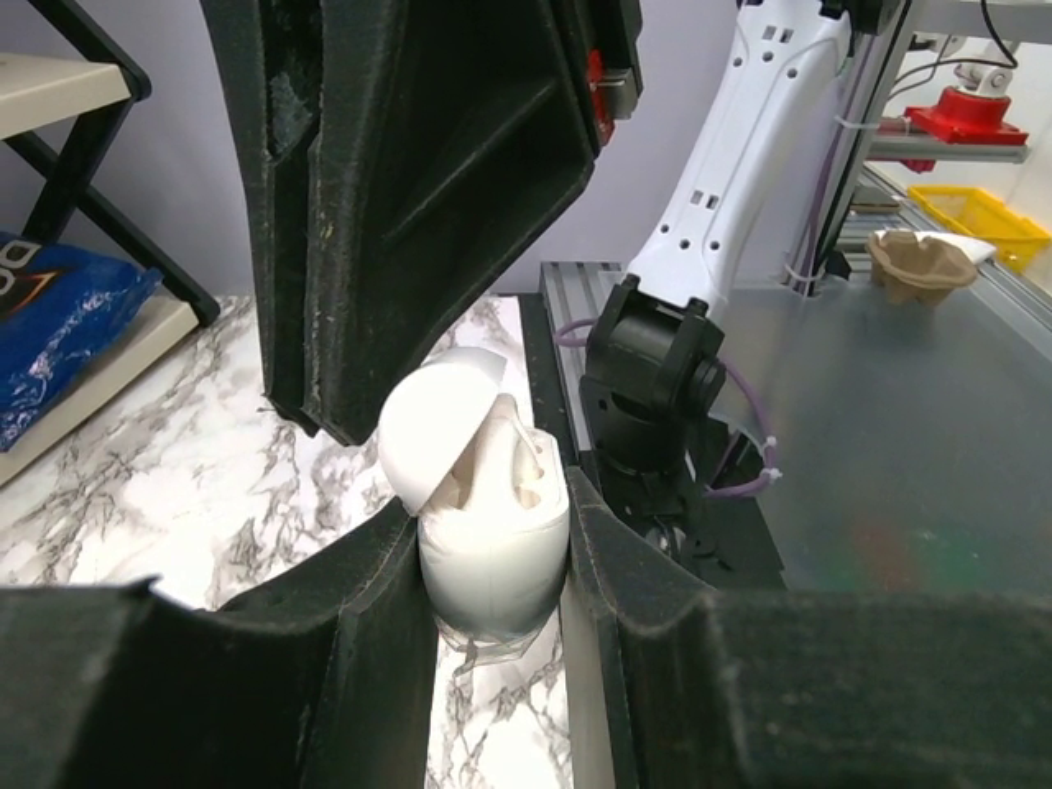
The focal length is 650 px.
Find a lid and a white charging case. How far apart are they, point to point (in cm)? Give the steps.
Lid: at (433, 415), depth ≈ 10.0 cm
White charging case: at (480, 477), depth ≈ 9.8 cm
Gap across the image ≈ 1.2 cm
Depth gap = 10.0 − 9.8 = 0.2 cm
Straight-line distance = √(gap across the image² + depth gap²) = √(1.2² + 0.2²) = 1.2 cm
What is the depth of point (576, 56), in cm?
12.4
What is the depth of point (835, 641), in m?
0.036
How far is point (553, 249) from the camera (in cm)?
72.3
